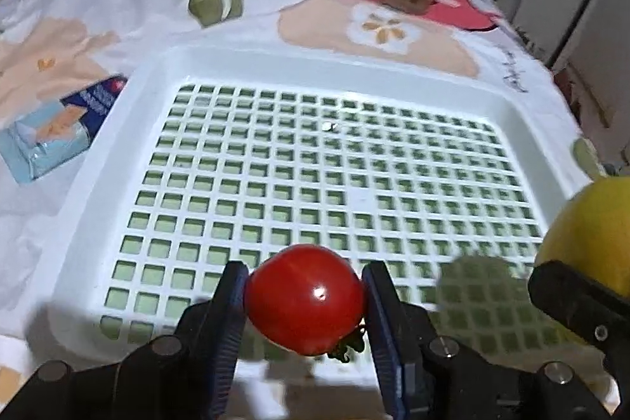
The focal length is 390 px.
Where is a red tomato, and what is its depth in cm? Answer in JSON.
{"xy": [304, 297], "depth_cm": 10.0}
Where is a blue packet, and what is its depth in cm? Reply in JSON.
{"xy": [47, 137], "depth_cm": 21.6}
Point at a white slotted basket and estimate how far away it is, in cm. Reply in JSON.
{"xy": [223, 154], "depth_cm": 24.2}
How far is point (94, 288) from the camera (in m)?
0.166
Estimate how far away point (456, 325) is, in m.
0.183
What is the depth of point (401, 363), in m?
0.074
